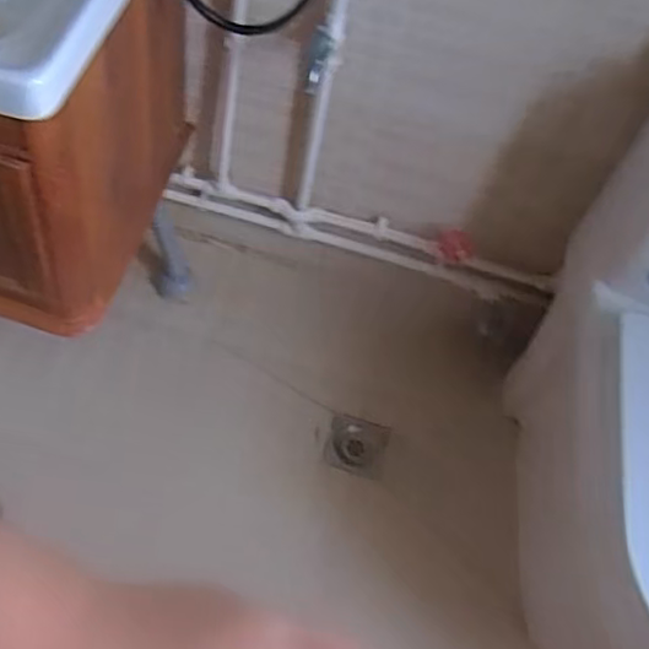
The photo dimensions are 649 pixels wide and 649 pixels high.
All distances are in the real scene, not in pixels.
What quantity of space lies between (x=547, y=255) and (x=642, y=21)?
431mm

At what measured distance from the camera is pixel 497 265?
1381 mm

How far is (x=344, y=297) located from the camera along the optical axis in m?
1.455

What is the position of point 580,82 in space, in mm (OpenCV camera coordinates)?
(338, -328, 1082)

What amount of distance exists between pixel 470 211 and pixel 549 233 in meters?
0.122

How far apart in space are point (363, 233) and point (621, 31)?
54.3 centimetres

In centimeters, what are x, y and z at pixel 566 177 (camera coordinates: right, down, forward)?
(35.3, -22.6, 122.5)

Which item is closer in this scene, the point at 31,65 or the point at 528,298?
the point at 31,65

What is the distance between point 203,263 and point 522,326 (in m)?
0.571

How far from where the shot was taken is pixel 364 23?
1088mm

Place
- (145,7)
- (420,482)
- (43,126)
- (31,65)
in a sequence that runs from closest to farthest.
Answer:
(31,65), (43,126), (145,7), (420,482)

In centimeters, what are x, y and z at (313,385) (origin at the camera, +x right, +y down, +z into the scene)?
(-2.6, 10.2, 144.7)

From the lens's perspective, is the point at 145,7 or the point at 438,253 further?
the point at 438,253

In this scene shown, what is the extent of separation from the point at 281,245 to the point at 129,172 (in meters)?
0.411

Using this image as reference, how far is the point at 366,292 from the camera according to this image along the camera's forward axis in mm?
1447

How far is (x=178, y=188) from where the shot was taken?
1405 mm

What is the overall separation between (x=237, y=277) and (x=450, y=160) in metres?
0.458

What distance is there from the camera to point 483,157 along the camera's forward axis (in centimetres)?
123.8

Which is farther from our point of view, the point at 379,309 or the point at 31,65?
the point at 379,309

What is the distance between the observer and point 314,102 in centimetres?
120.5

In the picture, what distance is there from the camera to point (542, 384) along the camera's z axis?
4.708 feet

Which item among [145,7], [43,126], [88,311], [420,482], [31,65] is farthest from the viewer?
[420,482]

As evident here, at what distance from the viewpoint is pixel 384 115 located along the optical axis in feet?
3.983
